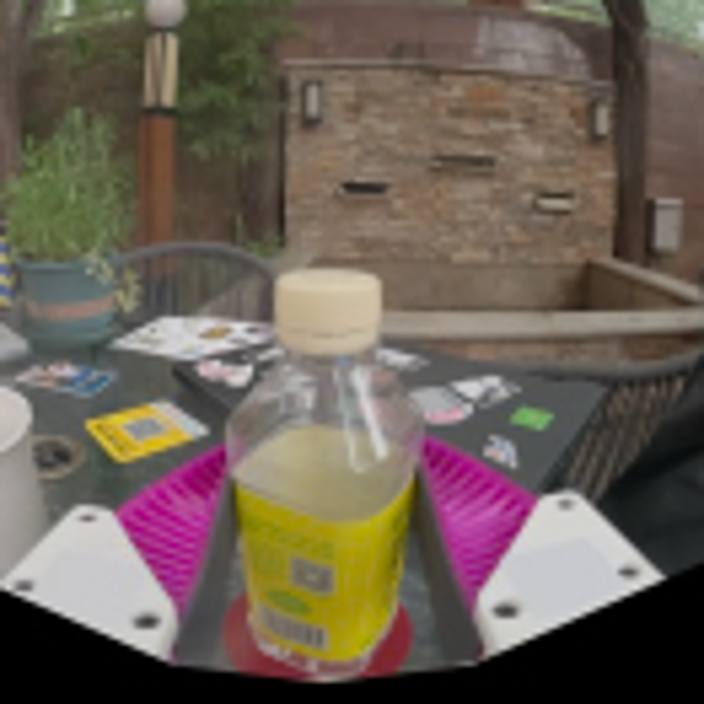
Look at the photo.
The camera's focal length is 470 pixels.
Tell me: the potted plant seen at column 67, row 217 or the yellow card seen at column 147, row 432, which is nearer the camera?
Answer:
The yellow card
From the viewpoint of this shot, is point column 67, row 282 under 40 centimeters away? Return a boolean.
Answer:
False
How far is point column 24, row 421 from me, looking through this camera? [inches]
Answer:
7.5 inches
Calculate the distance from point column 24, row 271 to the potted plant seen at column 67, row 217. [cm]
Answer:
10.0 centimeters
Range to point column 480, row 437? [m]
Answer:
0.335 meters
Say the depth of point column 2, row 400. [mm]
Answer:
207 millimeters
